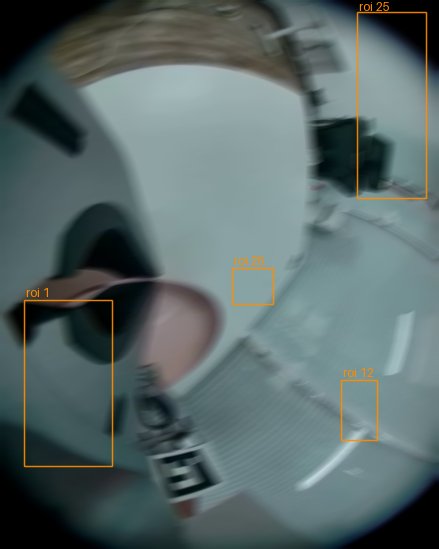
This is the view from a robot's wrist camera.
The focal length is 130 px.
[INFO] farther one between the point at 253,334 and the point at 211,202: The point at 253,334
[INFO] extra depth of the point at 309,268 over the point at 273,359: 16.4 centimeters
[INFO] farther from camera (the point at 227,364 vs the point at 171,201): The point at 227,364
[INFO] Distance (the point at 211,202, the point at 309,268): 57.8 centimeters
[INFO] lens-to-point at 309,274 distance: 51.3 centimeters
